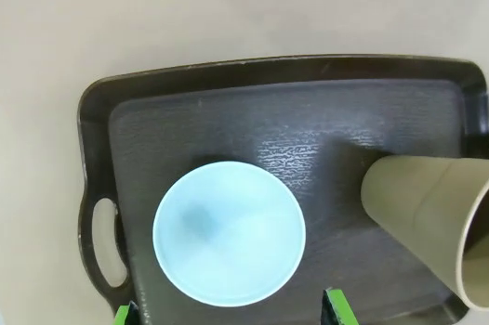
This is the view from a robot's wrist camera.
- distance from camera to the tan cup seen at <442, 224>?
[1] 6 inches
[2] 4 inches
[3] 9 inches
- 1
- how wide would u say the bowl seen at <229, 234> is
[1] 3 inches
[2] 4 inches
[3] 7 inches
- 2
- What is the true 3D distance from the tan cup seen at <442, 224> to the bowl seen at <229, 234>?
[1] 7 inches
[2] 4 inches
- 1
